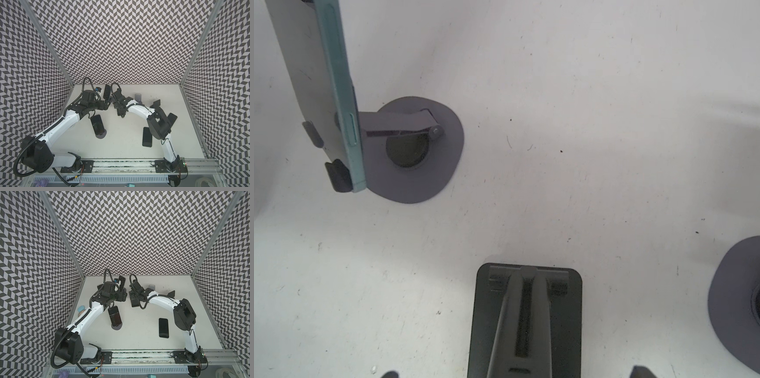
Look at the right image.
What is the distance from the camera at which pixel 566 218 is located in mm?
208

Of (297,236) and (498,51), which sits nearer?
(297,236)

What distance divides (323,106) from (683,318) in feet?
0.772

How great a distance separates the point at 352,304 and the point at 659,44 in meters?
0.304

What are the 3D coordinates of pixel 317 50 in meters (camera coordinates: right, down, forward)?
(-0.075, -0.050, 0.124)

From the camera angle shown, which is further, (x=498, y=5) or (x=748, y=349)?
(x=498, y=5)

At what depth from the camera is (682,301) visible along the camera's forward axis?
184mm

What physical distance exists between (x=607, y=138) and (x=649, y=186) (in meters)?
0.045

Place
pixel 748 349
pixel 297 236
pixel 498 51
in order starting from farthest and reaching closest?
pixel 498 51 → pixel 297 236 → pixel 748 349

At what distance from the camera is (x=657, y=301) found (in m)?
0.185

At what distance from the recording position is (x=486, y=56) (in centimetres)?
26.1

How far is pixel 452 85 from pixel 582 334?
0.206 meters

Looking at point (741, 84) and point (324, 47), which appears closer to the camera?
point (324, 47)

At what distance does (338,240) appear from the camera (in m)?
0.213

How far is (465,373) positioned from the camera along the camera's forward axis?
17.5cm

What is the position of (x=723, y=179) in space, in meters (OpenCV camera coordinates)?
(0.154, -0.005, 0.211)

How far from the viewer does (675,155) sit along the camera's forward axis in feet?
0.719

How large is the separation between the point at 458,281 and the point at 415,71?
17.2cm

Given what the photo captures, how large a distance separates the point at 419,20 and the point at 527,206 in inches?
7.50

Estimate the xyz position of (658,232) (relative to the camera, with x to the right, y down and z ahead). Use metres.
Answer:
(0.106, 0.029, 0.200)

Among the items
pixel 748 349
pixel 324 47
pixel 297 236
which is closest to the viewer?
pixel 324 47

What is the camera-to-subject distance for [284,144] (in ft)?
0.804

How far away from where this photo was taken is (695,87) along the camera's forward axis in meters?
0.238
